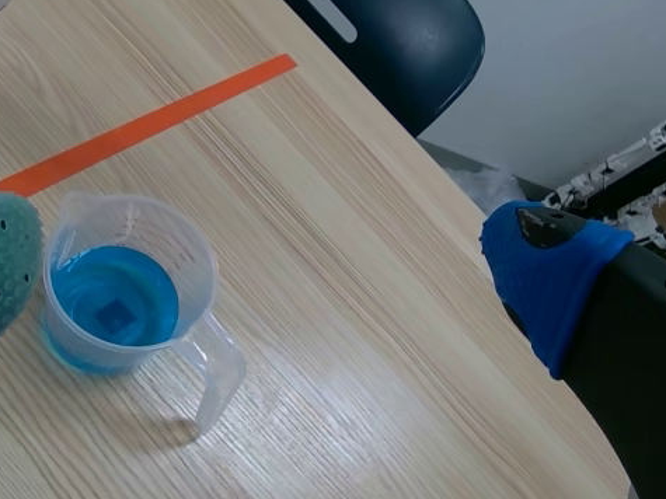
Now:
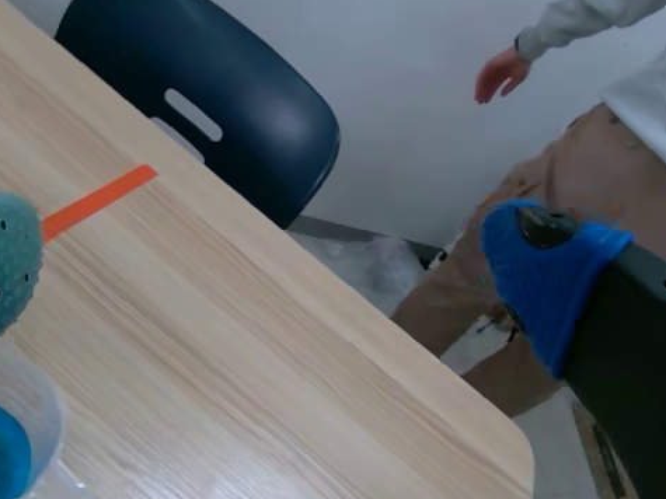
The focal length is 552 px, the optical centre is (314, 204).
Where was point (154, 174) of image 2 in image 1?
[294, 65]
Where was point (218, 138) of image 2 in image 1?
[352, 39]
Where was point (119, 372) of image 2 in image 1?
[253, 249]
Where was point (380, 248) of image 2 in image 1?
[487, 181]
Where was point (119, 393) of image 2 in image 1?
[252, 268]
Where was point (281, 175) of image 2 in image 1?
[415, 84]
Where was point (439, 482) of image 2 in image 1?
[546, 411]
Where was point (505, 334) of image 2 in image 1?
hidden
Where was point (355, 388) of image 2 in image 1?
[472, 305]
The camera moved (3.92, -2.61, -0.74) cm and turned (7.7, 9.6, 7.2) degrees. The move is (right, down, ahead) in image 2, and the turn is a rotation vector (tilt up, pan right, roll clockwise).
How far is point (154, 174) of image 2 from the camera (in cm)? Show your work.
Same point in image 1: (294, 65)
Lens distortion: small
With the camera's turn undone = (294, 65) rotated by (-7.7, -9.6, -7.2) degrees = (189, 149)
Parallax in x = 189 - 154 = 35 px
Pixels from centre = 189 - 314 = -125 px
Depth = (focal length · move right - pixels from centre · move ahead) / parallax = (552 · 3.92 - (-125) · (-0.74)) / 35 = (2163.84 - 92.5) / 35 = 2071.34 / 35 = 59.2 cm
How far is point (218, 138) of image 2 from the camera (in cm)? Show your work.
Same point in image 1: (352, 39)
Lens distortion: small
With the camera's turn undone = (352, 39) rotated by (-7.7, -9.6, -7.2) degrees = (244, 119)
Parallax in x = 244 - 218 = 26 px
Pixels from centre = 244 - 314 = -70 px
Depth = (focal length · move right - pixels from centre · move ahead) / parallax = (552 · 3.92 - (-70) · (-0.74)) / 26 = (2163.84 - 51.8) / 26 = 2112.04 / 26 = 81.2 cm
